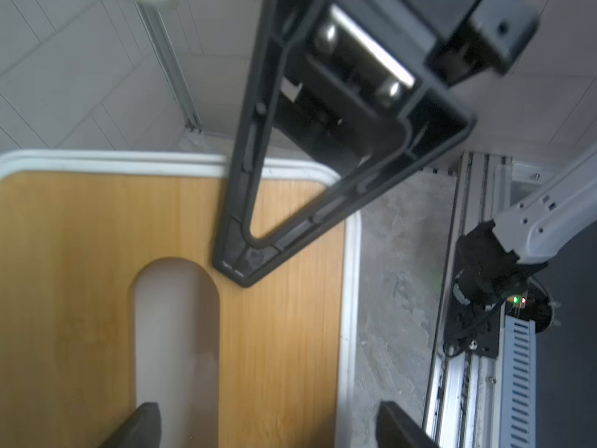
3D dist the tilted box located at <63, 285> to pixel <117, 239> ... 0.022 m
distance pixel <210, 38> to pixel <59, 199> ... 0.727 m
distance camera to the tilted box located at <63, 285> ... 0.090 m
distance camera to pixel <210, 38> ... 0.692 m
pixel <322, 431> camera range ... 0.101 m
